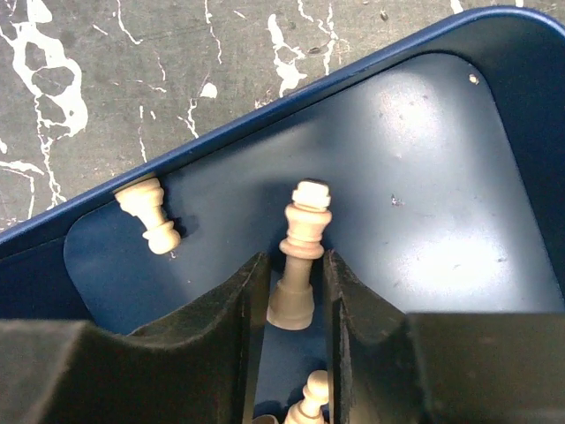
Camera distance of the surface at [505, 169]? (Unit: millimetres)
135 millimetres

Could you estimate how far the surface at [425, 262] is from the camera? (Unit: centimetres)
14.6 centimetres

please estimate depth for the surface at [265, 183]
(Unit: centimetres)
14.9 centimetres

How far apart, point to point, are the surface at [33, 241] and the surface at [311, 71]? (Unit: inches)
4.4 inches

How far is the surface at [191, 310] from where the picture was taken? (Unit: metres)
0.090 metres

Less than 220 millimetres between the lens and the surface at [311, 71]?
yes

